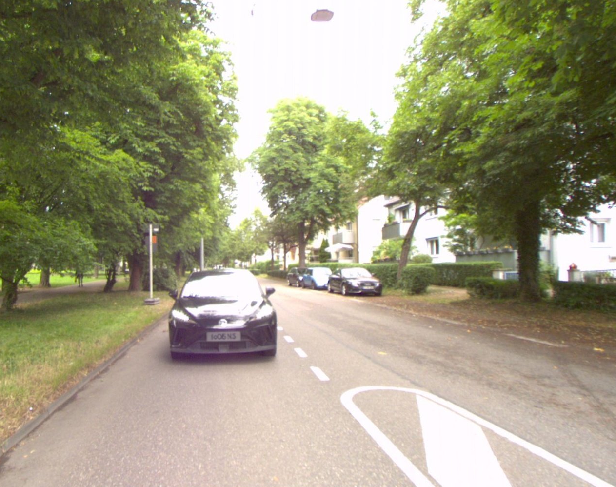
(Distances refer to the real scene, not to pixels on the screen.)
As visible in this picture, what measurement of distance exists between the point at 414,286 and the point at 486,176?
35.7ft

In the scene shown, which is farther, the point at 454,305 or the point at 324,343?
the point at 454,305

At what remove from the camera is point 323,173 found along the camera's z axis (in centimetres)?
3663

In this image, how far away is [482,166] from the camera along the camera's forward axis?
38.2 ft

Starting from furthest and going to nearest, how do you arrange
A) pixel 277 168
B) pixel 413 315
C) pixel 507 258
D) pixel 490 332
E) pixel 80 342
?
pixel 277 168 → pixel 507 258 → pixel 413 315 → pixel 490 332 → pixel 80 342

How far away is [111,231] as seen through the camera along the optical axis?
45.4 feet

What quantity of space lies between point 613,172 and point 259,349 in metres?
10.9

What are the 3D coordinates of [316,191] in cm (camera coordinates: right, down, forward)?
(21, -412, 3696)

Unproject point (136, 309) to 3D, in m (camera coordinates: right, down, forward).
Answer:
(-6.14, 2.33, 14.74)

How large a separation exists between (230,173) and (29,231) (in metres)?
43.6

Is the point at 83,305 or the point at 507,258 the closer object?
the point at 83,305

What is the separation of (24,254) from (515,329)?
455 inches

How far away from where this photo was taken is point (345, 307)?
55.9 ft

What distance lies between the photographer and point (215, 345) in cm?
648

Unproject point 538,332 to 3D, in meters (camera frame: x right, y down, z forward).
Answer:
(5.05, 2.08, 11.50)

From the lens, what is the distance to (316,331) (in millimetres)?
11201

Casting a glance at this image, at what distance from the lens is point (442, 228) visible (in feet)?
112

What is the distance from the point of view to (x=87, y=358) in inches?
256

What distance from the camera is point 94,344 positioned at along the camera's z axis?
7.78m

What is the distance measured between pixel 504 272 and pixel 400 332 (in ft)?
46.3

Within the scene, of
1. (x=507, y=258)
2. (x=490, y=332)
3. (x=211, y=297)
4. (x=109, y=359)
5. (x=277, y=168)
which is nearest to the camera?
(x=109, y=359)

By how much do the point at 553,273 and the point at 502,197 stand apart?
13.1m

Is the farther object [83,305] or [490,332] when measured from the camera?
[83,305]
